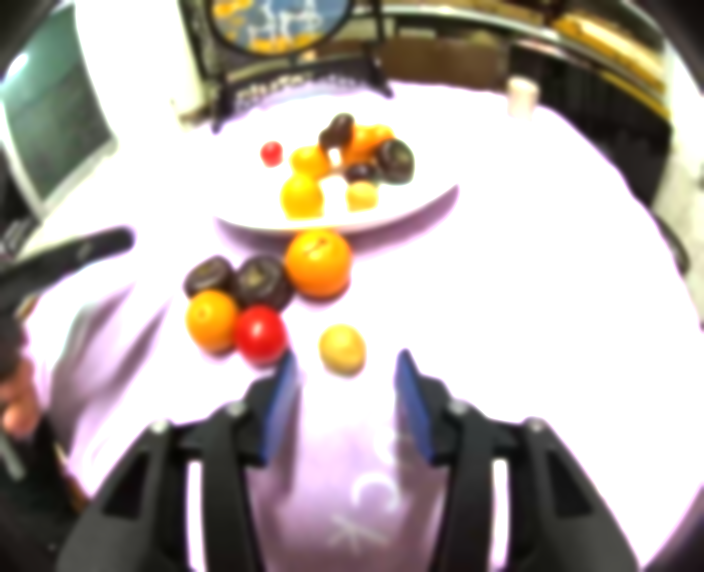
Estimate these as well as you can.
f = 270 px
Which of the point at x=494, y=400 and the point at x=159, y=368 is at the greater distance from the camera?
My answer is the point at x=159, y=368.
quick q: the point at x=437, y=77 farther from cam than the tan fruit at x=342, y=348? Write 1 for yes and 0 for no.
1
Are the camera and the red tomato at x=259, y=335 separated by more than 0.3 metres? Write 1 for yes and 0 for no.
0
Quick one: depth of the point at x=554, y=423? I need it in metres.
0.100 metres.
